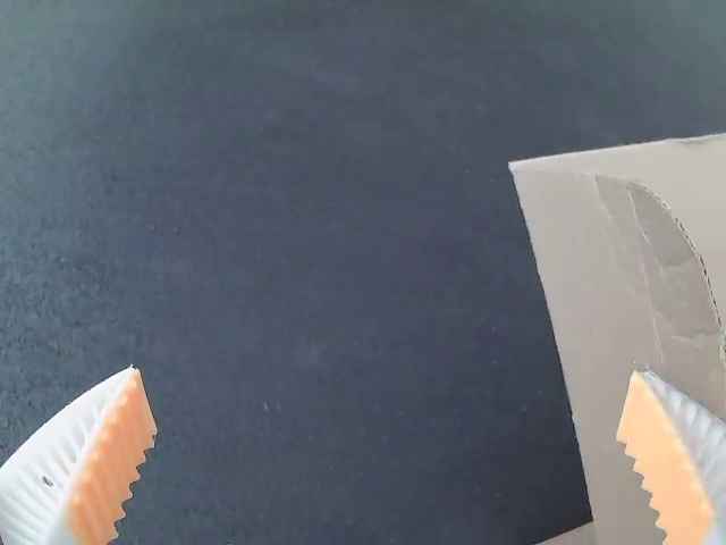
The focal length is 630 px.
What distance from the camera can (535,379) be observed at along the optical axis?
0.288m

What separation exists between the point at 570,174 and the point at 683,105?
0.838 ft

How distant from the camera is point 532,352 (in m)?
0.294

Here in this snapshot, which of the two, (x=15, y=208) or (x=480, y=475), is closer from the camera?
(x=480, y=475)

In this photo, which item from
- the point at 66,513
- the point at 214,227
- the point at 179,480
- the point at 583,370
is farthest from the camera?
the point at 214,227

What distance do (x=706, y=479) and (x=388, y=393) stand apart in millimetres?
197

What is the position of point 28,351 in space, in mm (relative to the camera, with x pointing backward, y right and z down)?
(-265, -184, 34)

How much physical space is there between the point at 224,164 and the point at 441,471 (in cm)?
19.4

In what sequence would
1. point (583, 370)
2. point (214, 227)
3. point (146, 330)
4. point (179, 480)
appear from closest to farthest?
point (583, 370) < point (179, 480) < point (146, 330) < point (214, 227)

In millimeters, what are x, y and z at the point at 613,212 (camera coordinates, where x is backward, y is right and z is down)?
(-196, 74, -24)

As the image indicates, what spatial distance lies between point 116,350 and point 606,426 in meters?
0.219

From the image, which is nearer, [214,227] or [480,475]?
[480,475]

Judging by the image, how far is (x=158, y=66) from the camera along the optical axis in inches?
13.81

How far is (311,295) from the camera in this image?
29.5 cm

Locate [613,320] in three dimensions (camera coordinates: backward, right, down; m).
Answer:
(-0.186, 0.069, 0.012)

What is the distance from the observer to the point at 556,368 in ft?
0.956

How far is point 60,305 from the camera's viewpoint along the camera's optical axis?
277 millimetres

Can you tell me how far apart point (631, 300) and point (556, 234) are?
0.033 metres

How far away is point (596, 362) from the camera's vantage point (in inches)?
7.13

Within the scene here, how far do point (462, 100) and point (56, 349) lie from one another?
0.268m

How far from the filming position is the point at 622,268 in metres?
0.191

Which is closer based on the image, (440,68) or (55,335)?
(55,335)

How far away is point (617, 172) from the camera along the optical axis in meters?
0.201
